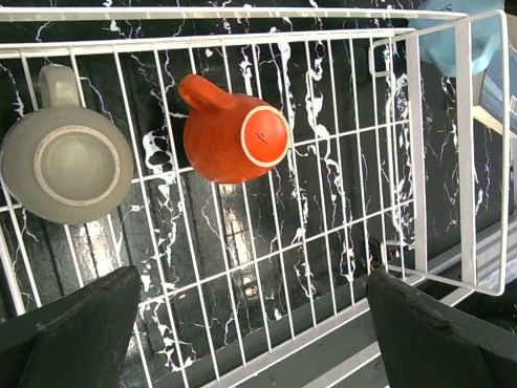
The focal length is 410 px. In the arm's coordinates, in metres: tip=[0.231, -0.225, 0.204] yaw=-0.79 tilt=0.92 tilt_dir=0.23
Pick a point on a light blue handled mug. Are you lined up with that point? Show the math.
Light blue handled mug: at (437, 45)
Spot straight below the gripper: (111, 222)
Error right in the picture ≈ 0.320 m
Error up in the picture ≈ 0.173 m
Picture right, in the arm's axes = (cos(yaw), sin(yaw)) = (cos(-0.79), sin(-0.79)) = (0.704, -0.710)
Picture up, in the arm's axes = (-sin(yaw), cos(yaw)) = (0.710, 0.704)
Move = error right × picture right + error up × picture up = 0.320 × (0.704, -0.710) + 0.173 × (0.710, 0.704) = (0.348, -0.105) m
New position = tip + move = (0.231, -0.225) + (0.348, -0.105) = (0.579, -0.330) m
Length of the move = √(0.348² + (-0.105)²) = 0.363 m
Lined up (within 0.02 m)? 0.363 ≥ 0.02, so no
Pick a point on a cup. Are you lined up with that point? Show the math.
Cup: at (64, 160)
Spot straight below the gripper: (111, 222)
Error right in the picture ≈ -0.047 m
Error up in the picture ≈ 0.042 m
Picture right, in the arm's axes = (cos(yaw), sin(yaw)) = (cos(-0.79), sin(-0.79)) = (0.704, -0.710)
Picture up, in the arm's axes = (-sin(yaw), cos(yaw)) = (0.710, 0.704)
Move = error right × picture right + error up × picture up = -0.047 × (0.704, -0.710) + 0.042 × (0.710, 0.704) = (-0.003, 0.063) m
New position = tip + move = (0.231, -0.225) + (-0.003, 0.063) = (0.228, -0.162) m
Length of the move = √((-0.003)² + 0.063²) = 0.063 m
Lined up (within 0.02 m)? 0.063 ≥ 0.02, so no
